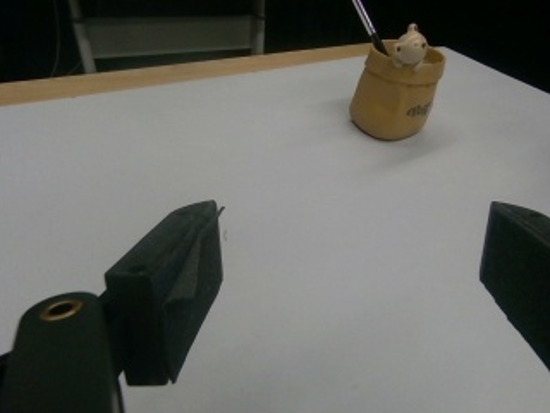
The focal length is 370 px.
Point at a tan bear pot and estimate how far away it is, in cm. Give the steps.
Location: (391, 107)
Endpoints: (361, 78), (432, 102)
Span in pixels = √((432 - 361)² + (102 - 78)²) = 75 px
True span ≈ 7.6 cm
Distance = focal length × true span / span in pixels = 370 × 7.6 / 75 = 37.5 cm
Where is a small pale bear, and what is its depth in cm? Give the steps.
Location: (411, 47)
Endpoints: (398, 39), (423, 58)
Span in pixels = √((423 - 398)² + (58 - 39)²) = 31 px
True span ≈ 2.7 cm
Distance = focal length × true span / span in pixels = 370 × 2.7 / 31 = 32.2 cm
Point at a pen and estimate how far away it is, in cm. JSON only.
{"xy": [378, 43], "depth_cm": 35.3}
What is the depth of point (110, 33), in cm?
147.5
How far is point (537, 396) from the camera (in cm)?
19.4
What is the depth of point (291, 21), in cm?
187.6
